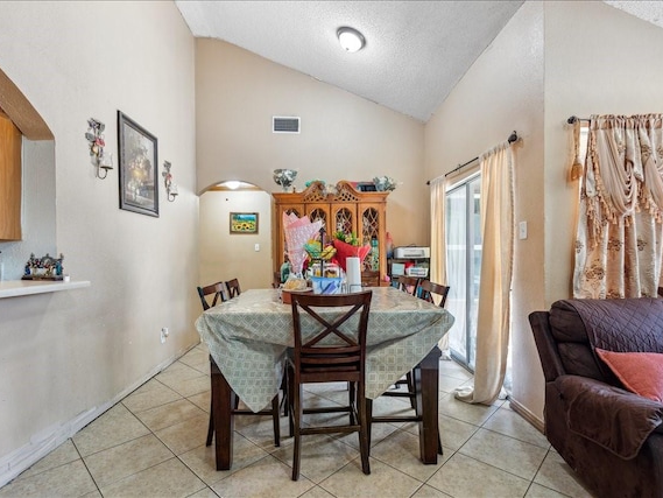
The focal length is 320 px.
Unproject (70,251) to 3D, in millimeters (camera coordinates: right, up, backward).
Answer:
(-1733, -16, -2088)

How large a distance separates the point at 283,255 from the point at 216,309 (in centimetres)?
208

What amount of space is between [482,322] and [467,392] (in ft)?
1.88

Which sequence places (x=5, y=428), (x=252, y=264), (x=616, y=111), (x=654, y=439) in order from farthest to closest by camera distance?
(x=252, y=264) > (x=616, y=111) > (x=5, y=428) > (x=654, y=439)

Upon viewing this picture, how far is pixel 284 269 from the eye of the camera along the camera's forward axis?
254cm

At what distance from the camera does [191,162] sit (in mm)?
4097

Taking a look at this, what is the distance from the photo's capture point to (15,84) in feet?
5.55

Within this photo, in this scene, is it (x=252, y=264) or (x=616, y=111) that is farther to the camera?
(x=252, y=264)

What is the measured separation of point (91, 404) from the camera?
2.24m

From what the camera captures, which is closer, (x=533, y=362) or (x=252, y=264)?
(x=533, y=362)

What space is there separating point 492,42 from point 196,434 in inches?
144

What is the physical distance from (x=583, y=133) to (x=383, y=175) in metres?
2.40

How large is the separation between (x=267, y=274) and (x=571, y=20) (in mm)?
4274

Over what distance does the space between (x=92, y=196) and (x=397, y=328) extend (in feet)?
7.61

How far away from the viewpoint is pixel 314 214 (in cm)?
387

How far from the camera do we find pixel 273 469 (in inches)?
68.9

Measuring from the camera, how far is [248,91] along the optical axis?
13.9 feet

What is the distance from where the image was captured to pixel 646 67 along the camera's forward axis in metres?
2.13

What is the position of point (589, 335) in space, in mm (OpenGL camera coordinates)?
(1337, -450, -1746)

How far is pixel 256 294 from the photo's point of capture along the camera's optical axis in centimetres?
244

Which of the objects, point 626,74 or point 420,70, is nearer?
point 626,74

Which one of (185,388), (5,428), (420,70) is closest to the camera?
(5,428)

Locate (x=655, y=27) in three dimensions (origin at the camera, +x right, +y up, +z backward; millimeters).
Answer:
(2022, 1385, -2115)
